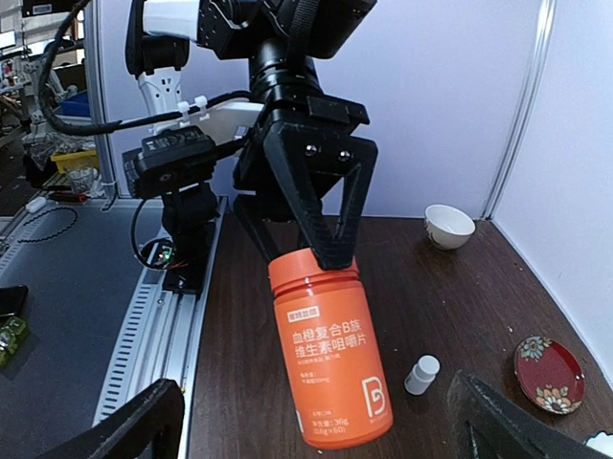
Query: whats the distance gripper tips -> the orange bottle at (329, 339)
Answer in centimetres. Answer in a sentence.
Result: The orange bottle at (329, 339) lies roughly 6.2 centimeters from the fingertips.
